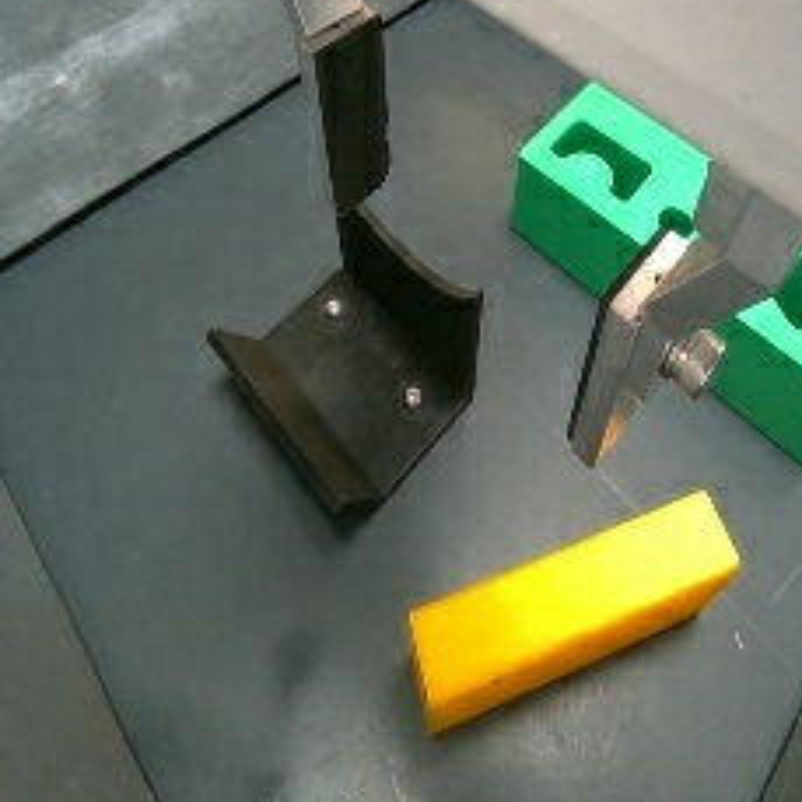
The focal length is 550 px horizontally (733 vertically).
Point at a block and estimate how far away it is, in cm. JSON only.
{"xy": [485, 646], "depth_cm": 23.2}
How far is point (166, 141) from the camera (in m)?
0.432
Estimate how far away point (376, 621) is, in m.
0.286
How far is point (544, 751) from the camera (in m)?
0.260
